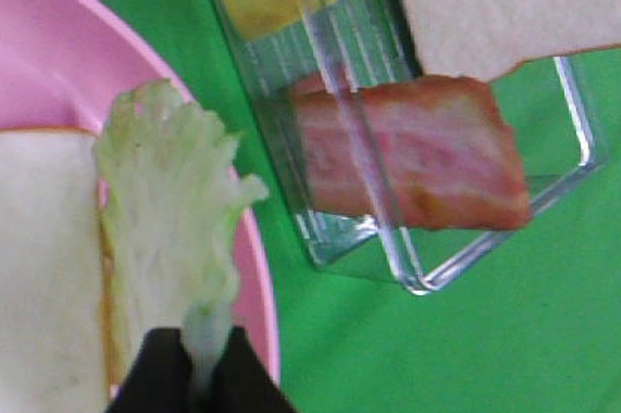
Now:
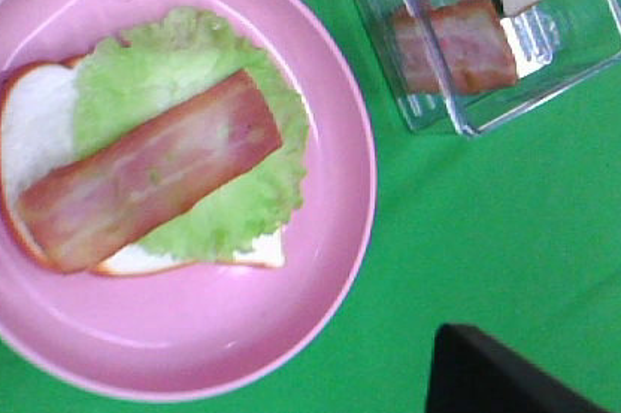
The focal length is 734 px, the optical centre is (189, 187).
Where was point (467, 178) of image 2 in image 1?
[387, 333]
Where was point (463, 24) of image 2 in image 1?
[425, 116]
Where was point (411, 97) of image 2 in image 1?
[315, 214]
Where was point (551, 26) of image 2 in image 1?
hidden
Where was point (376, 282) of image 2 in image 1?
out of view
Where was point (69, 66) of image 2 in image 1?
out of view
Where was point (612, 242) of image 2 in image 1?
[551, 409]
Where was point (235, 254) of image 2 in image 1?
out of view
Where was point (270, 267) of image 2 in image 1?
out of view
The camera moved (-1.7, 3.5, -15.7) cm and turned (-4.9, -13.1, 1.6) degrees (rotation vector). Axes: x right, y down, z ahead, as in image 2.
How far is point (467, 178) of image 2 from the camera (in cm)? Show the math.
Match in image 1: (387, 333)
Lens distortion: small
Corrected for the turn = (387, 333) rotated by (4.9, 13.1, -1.6) degrees = (582, 271)
Disparity in x = 582 − 467 = 115 px
Pixels from centre = 582 − 189 = 393 px
Depth = (focal length × move right − pixels from centre × move ahead) ÷ disparity = (734 × (-1.7) − 393 × (-15.7)) ÷ 115 = (-1247.8 − (-6170.1)) ÷ 115 = 4922.3 ÷ 115 = 42.8 cm
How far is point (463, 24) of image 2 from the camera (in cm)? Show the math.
Match in image 1: (425, 116)
Lens distortion: small
Corrected for the turn = (425, 116) rotated by (4.9, 13.1, -1.6) degrees = (630, 30)
Disparity in x = 630 − 463 = 167 px
Pixels from centre = 630 − 189 = 441 px
Depth = (focal length × move right − pixels from centre × move ahead) ÷ disparity = (734 × (-1.7) − 441 × (-15.7)) ÷ 167 = (-1247.8 − (-6923.7)) ÷ 167 = 5675.9 ÷ 167 = 34.0 cm
